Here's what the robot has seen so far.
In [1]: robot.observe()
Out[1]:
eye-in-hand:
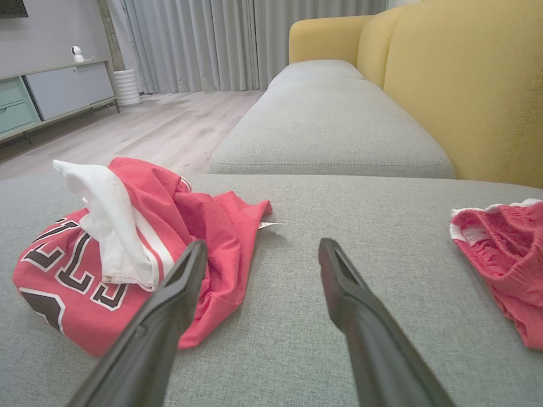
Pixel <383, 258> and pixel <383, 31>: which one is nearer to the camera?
Pixel <383, 258>
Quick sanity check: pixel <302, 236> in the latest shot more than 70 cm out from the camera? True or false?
False
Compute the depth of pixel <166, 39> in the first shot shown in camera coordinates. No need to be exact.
~354 cm
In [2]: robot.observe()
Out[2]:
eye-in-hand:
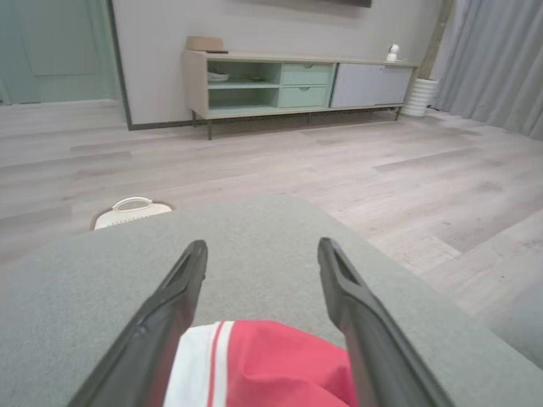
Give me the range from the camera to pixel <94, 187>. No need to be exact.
~125 cm
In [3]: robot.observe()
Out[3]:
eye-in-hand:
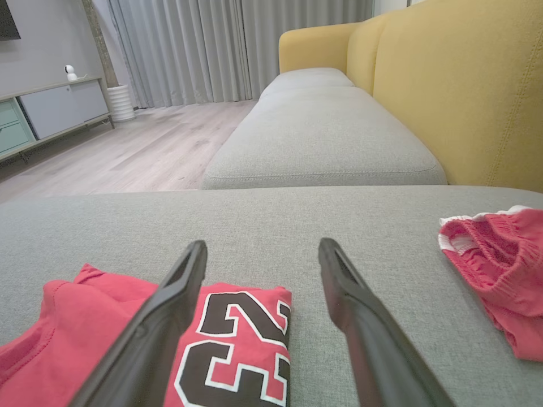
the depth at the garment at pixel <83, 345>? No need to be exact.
~18 cm
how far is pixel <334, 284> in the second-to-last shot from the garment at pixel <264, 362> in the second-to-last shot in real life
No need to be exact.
~13 cm
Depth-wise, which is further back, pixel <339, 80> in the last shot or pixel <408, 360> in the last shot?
Pixel <339, 80> in the last shot
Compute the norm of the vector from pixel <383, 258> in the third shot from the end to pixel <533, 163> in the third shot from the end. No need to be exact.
~45 cm
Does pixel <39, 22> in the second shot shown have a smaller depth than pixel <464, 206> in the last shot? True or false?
False
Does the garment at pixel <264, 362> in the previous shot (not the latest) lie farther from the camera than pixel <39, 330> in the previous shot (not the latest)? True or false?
False
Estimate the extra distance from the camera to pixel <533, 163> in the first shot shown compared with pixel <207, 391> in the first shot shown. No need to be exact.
~33 cm
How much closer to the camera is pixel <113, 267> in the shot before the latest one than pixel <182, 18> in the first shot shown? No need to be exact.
307 cm
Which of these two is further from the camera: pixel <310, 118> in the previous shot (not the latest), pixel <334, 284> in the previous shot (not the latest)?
Pixel <310, 118> in the previous shot (not the latest)
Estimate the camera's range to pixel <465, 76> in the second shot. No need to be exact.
~327 cm
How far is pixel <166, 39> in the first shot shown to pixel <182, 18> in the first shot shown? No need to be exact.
~32 cm
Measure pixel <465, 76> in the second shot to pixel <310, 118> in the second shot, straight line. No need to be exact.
~203 cm
